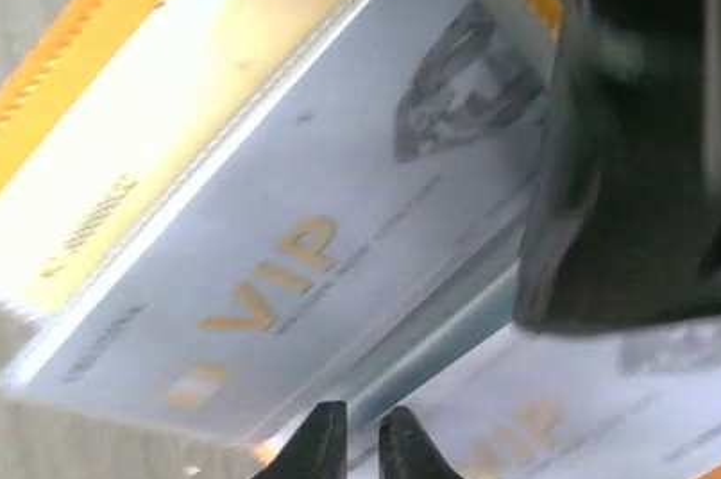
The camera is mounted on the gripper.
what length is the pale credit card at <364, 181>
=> Somewhere around 9 cm.
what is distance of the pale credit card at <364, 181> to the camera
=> Approximately 11 cm.
